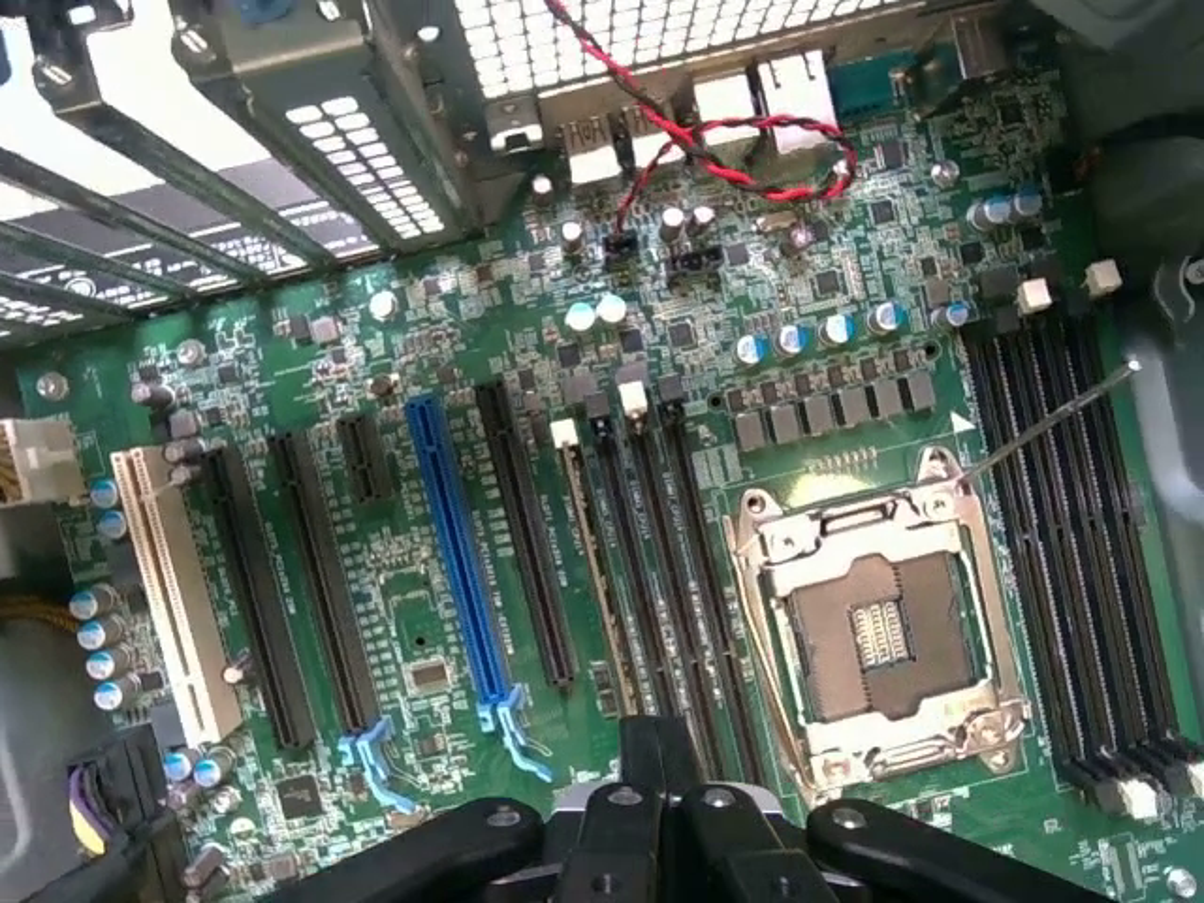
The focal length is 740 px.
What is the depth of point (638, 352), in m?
0.221
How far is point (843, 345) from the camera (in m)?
0.222
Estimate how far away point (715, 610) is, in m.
0.221
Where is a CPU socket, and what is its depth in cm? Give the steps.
Position in the image: (871, 597)
Opposite edges: (850, 501), (911, 770)
Apparent span = √((911 − 850)² + (770 − 501)²) = 276 px
Real span ≈ 8.4 cm
Depth = focal length × real span / apparent span = 740 × 8.4 / 276 = 22.5 cm
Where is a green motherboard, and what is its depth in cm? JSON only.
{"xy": [441, 324], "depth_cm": 22.0}
